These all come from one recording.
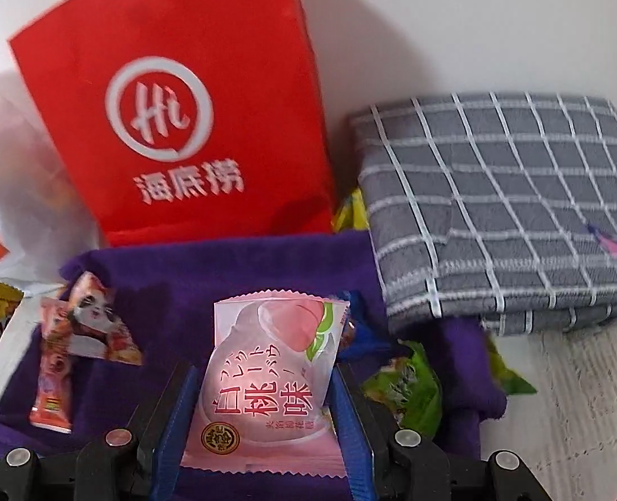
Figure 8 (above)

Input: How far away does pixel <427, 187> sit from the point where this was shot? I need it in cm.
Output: 25.4
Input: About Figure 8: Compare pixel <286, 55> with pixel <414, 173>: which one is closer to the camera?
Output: pixel <286, 55>
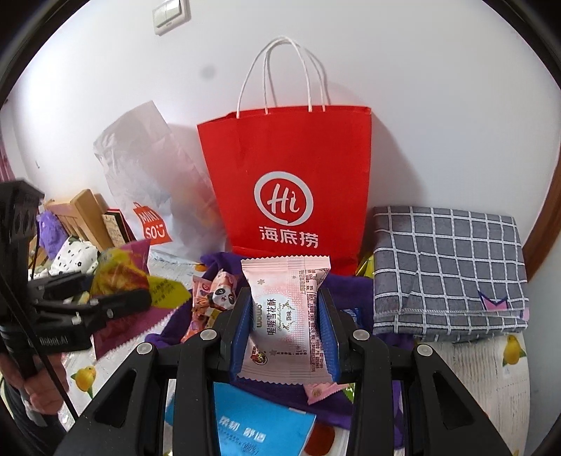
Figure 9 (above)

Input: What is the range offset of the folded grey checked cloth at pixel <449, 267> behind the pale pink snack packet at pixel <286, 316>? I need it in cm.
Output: 17.3
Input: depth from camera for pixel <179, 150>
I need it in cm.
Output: 31.7
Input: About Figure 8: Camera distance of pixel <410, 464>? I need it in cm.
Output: 6.5
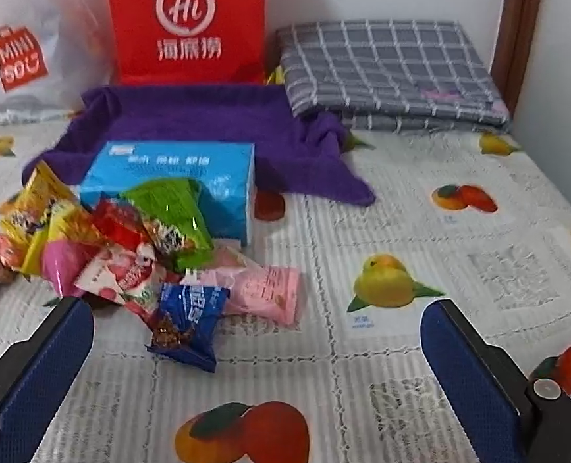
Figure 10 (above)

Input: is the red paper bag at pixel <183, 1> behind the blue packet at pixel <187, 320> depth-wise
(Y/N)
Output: Y
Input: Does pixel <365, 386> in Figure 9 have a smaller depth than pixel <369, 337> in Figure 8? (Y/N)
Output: Y
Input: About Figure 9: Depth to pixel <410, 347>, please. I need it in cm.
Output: 22.0
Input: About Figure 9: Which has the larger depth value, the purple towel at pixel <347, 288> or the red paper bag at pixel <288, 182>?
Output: purple towel
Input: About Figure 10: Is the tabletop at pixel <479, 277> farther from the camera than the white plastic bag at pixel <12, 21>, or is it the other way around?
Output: white plastic bag
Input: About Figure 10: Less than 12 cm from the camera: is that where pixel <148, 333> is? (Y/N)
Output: N
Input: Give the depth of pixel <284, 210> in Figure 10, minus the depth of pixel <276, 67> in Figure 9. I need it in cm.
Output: 14.6
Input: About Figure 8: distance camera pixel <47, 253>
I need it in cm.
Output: 28.8
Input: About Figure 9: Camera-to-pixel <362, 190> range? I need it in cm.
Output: 24.8
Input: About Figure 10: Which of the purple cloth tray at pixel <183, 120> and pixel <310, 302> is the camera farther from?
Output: purple cloth tray at pixel <183, 120>
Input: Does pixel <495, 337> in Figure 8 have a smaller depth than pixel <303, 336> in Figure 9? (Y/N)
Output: N
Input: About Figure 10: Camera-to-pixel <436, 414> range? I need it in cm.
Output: 24.4
